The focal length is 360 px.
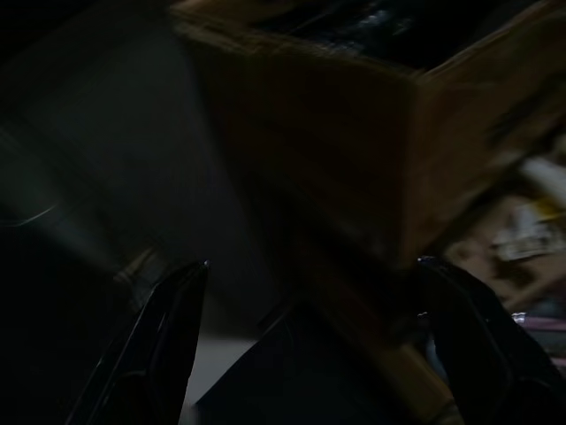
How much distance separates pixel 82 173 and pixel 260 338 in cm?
64.7

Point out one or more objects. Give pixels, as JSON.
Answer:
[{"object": "brown cardboard box", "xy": [355, 133]}]

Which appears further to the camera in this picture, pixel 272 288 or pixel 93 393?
pixel 272 288

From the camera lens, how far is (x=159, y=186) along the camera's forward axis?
19.24 inches

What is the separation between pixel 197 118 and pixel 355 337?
1.921 feet

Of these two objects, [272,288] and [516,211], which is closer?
[516,211]

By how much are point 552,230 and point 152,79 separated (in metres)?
0.508

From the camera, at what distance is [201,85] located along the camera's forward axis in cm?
42.7

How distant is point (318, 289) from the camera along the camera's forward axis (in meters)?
0.806

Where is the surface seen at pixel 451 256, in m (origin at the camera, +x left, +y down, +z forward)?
(-0.212, 0.065, 0.455)

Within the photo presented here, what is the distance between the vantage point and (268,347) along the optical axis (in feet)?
2.927

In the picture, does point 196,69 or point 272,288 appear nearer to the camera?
point 196,69

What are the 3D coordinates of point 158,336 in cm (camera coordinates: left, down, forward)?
(2.7, 2.8, 7.5)

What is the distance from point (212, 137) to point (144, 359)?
0.450 metres

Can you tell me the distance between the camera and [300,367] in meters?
0.859

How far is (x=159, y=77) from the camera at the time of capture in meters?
0.400

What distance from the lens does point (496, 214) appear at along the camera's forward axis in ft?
1.524

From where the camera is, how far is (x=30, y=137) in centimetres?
35.7
